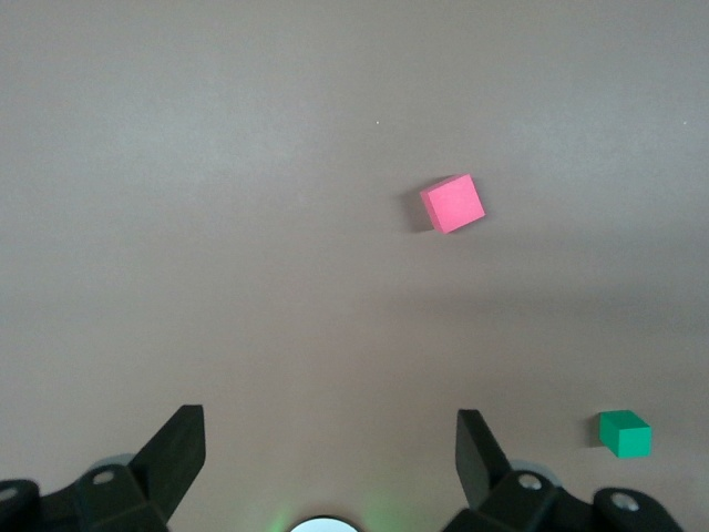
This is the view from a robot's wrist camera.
How far does the pink cube sit to either side of the jaws? Roughly is fine.

13 cm right.

Would you say the end effector should go up or down, in its camera view, to point directly at the pink cube?

Up.

How deep is the pink cube relative to the fingertips, in the gripper's pointing direction? Roughly is fine.

41 cm.

